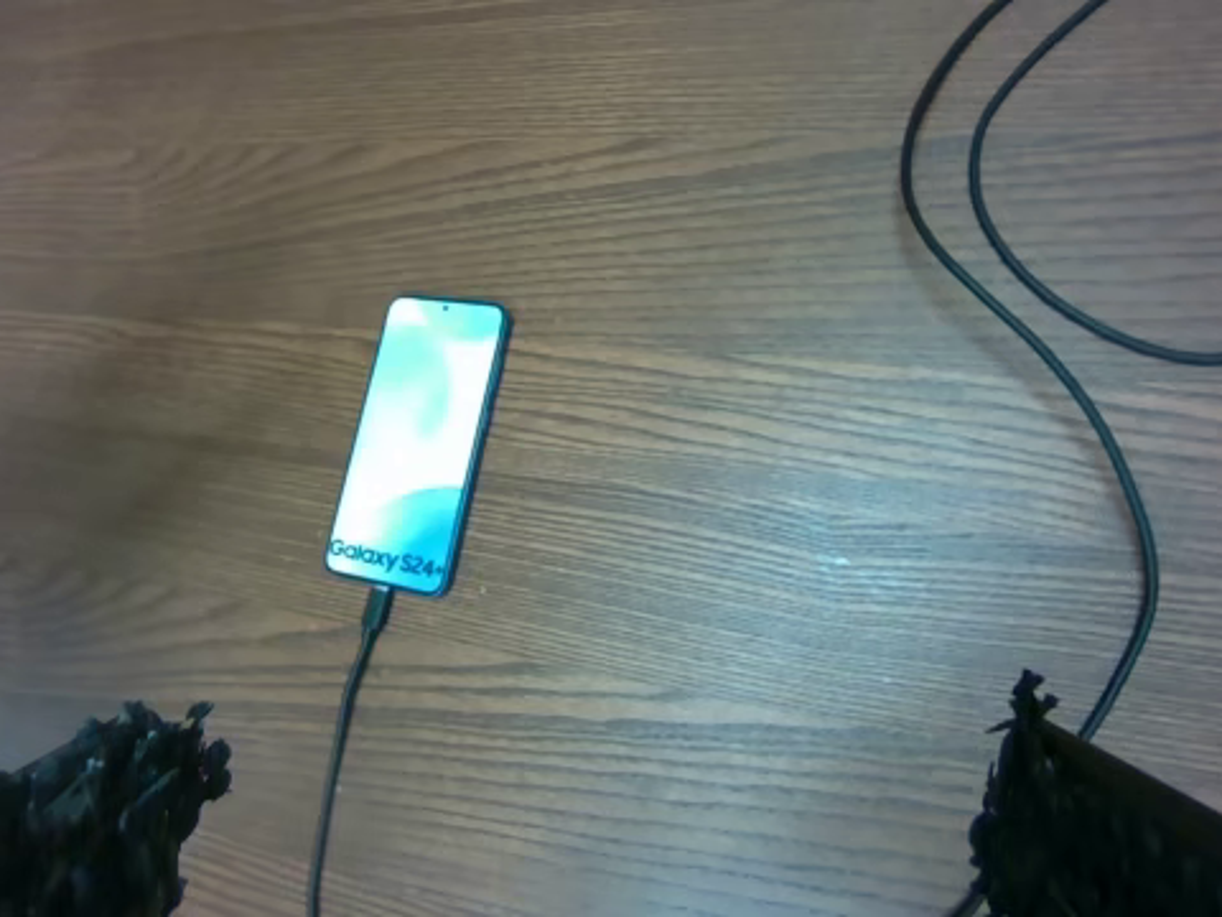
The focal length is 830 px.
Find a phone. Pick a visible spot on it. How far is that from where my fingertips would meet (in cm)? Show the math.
Where the fingertips would meet: at (597, 758), depth ~ 9.5 cm
Phone: at (444, 340), depth ~ 44.9 cm
Ahead = object depth - fingertip depth = 44.9 - 9.5 = 35.4 cm
Right of the fingertips ~ -8.4 cm
Down from the fingertips ~ -9.7 cm
Distance = sqrt(ahead**2 + right**2 + down**2) = sqrt(35.4**2 + (-8.4)**2 + (-9.7)**2) = 37.7 cm
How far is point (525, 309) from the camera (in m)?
0.448
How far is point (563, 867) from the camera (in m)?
0.379
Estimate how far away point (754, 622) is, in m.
0.378
